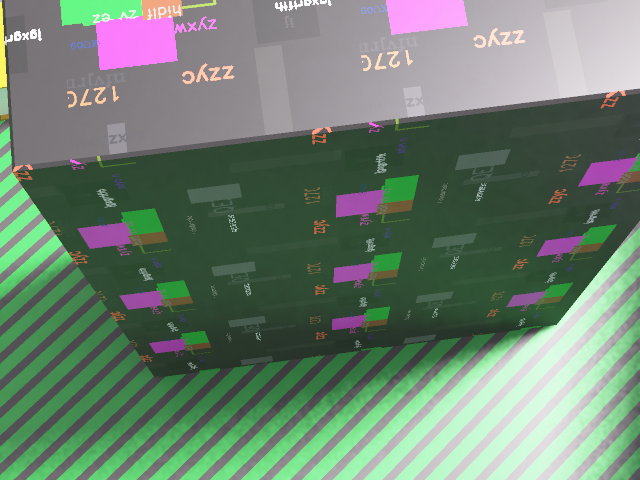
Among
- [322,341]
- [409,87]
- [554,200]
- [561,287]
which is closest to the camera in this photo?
[409,87]

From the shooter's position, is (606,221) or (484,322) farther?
(484,322)

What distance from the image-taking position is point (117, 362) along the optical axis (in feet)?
1.501

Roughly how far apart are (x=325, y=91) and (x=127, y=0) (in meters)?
0.047

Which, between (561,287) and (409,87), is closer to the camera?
(409,87)

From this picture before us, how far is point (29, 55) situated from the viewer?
0.252 metres

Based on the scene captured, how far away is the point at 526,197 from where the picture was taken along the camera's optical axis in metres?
0.306

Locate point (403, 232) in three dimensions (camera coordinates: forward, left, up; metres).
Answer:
(0.321, -0.022, 0.002)

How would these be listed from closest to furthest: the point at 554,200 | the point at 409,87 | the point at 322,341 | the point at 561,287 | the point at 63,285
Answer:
the point at 409,87, the point at 554,200, the point at 561,287, the point at 322,341, the point at 63,285

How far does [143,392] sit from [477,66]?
0.802 ft

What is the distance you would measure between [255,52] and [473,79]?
0.151ft

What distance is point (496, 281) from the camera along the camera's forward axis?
38.4 centimetres

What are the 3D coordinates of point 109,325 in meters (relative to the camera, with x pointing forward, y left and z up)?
(0.462, 0.081, -0.033)

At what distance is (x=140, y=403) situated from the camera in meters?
0.453

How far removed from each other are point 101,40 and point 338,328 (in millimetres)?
187

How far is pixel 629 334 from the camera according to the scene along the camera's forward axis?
18.13 inches

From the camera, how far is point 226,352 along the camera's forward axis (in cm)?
43.0

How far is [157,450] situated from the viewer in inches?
17.62

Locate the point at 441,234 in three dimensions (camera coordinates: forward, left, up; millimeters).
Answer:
(327, -33, 2)

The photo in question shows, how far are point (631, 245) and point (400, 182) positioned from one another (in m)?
0.215

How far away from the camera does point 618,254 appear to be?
470mm

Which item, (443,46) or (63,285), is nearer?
(443,46)

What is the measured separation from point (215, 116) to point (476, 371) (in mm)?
236
